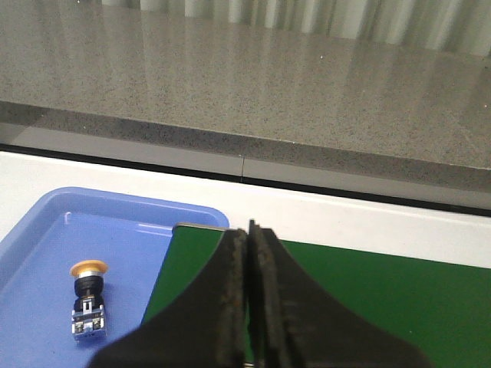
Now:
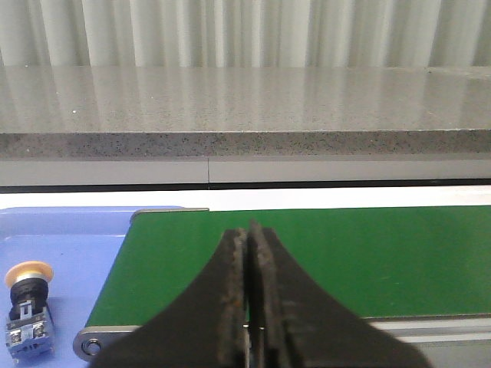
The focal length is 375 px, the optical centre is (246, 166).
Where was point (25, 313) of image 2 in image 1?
[87, 308]
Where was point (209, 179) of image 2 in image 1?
[242, 173]
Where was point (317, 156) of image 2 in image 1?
[346, 171]
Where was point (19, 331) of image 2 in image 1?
[82, 323]
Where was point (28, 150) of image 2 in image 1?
[84, 127]
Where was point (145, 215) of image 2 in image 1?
[185, 229]
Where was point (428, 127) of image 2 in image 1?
[460, 161]
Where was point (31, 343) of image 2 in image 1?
[90, 333]
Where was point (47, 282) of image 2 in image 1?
[102, 278]
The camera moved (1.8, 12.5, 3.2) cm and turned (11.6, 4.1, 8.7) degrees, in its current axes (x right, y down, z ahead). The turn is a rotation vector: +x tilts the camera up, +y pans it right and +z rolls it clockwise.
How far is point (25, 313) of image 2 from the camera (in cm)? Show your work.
In image 1: (87, 308)
Lens distortion: small
Corrected for the turn = (87, 308) rotated by (-11.6, -4.1, -8.7) degrees = (67, 440)
Parallax in y = 440 - 313 = 127 px
Pixels from centre = 440 - 166 = 274 px
Depth = (focal length · move down - pixels from centre · move ahead) / parallax = (375 · 12.5 - 274 · 3.2) / 127 = (4687.5 - 876.8) / 127 = 3810.7 / 127 = 30.0 cm
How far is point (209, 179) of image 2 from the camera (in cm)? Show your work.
In image 1: (242, 173)
Lens distortion: small
Corrected for the turn = (242, 173) rotated by (-11.6, -4.1, -8.7) degrees = (222, 253)
Parallax in y = 253 - 179 = 74 px
Pixels from centre = 253 - 166 = 87 px
Depth = (focal length · move down - pixels from centre · move ahead) / parallax = (375 · 12.5 - 87 · 3.2) / 74 = (4687.5 - 278.4) / 74 = 4409.1 / 74 = 59.6 cm
